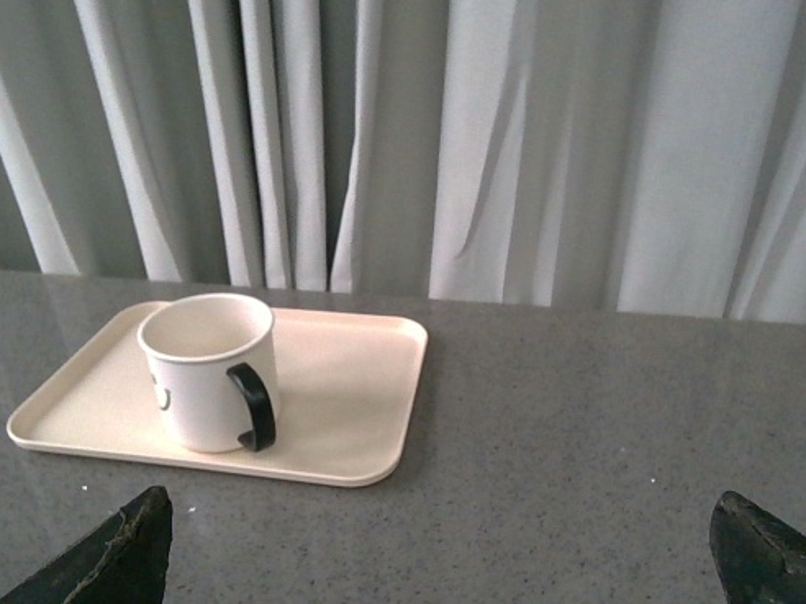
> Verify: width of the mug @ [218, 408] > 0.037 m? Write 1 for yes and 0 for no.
1
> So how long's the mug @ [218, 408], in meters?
The object referred to as the mug @ [218, 408] is roughly 0.122 m long.
